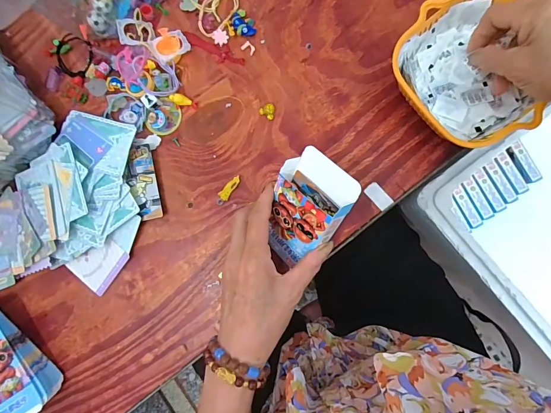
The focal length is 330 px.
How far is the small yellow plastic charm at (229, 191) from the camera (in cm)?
38.8
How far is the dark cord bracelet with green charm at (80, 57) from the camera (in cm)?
40.9
